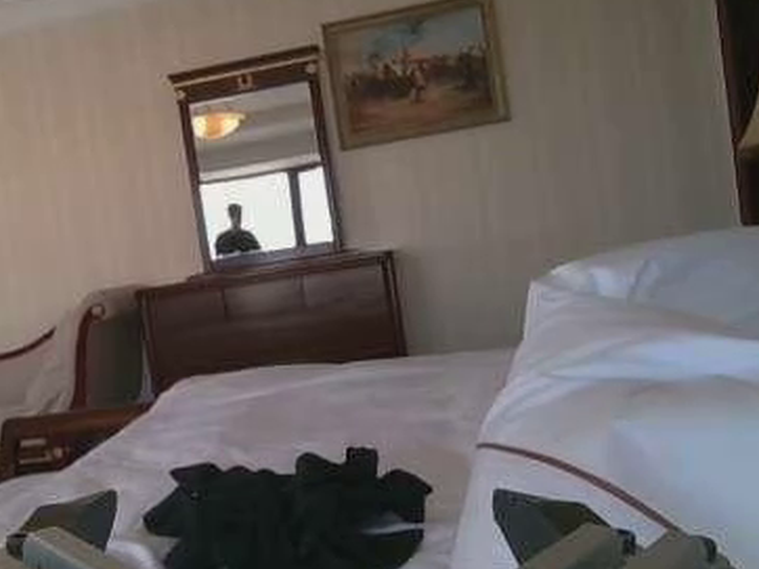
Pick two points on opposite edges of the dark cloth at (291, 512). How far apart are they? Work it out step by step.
Actual size ≈ 30.1 cm
Edge pixels: (147, 512), (422, 512)
Apparent size = 422 - 147 = 275 px
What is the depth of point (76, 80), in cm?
418.2
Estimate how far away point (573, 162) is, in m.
3.81
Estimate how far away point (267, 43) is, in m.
4.00
